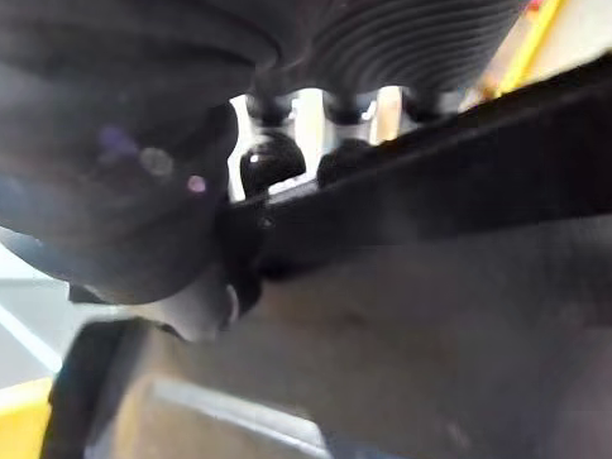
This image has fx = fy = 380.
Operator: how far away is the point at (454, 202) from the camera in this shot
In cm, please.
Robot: 7.0
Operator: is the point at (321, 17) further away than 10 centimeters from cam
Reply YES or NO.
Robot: NO
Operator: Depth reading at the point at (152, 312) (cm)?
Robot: 8.2
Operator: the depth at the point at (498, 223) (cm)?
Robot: 6.9
